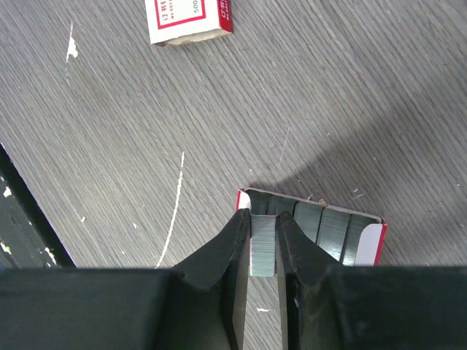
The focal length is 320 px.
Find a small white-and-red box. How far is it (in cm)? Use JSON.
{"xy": [184, 21], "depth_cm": 14.7}
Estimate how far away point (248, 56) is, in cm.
15.2
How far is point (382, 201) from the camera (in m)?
0.14
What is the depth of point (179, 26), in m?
0.15
